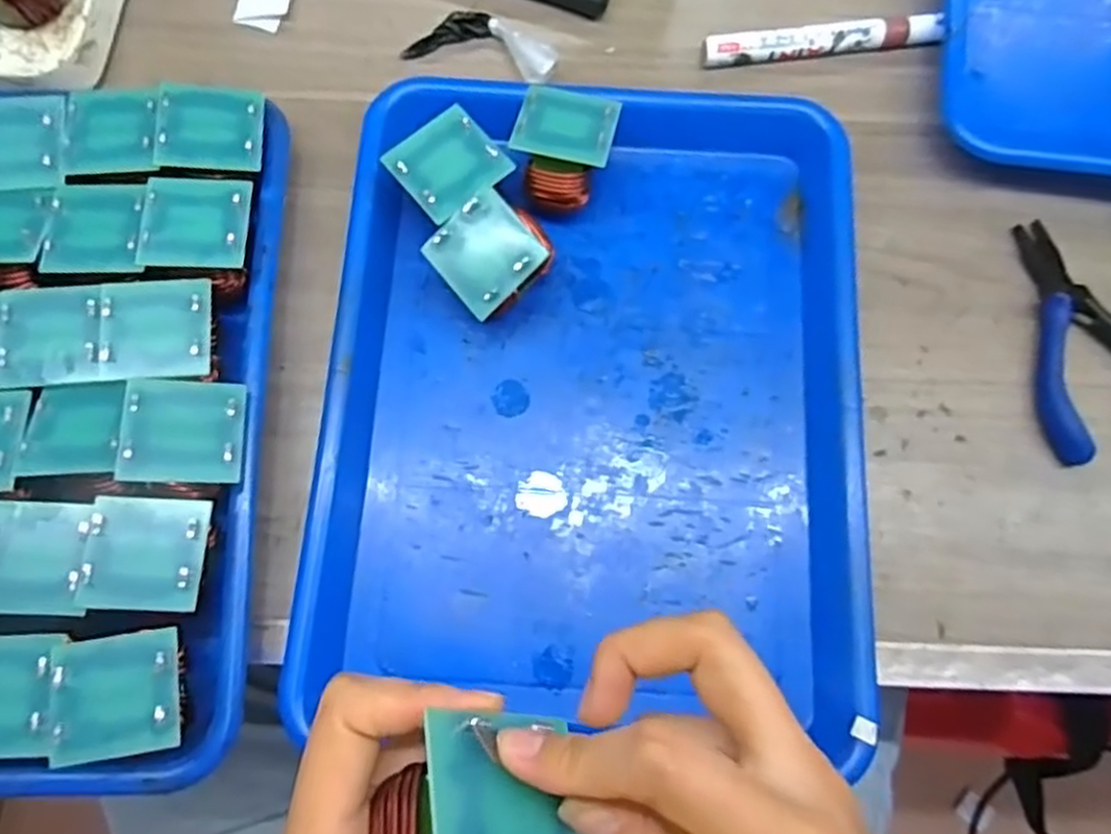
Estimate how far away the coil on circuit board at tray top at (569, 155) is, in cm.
37.7
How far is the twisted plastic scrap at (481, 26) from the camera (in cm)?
41.4
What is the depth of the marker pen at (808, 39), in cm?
42.0
